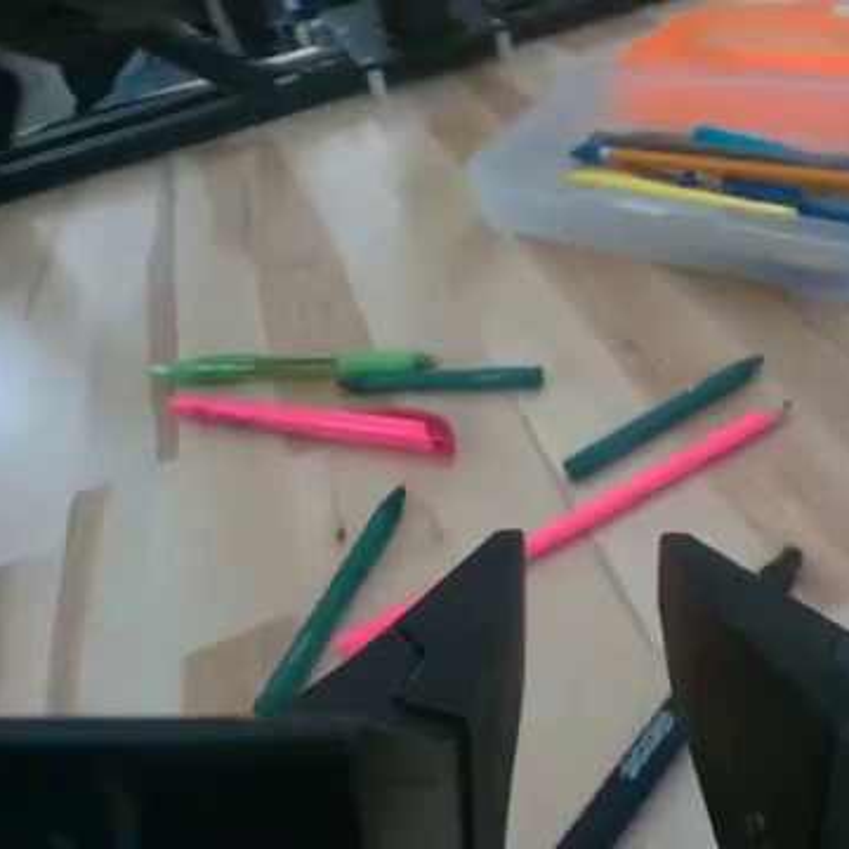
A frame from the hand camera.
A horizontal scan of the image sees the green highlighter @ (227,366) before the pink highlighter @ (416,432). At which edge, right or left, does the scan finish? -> Right
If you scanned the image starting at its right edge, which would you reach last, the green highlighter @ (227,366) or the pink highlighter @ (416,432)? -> The green highlighter
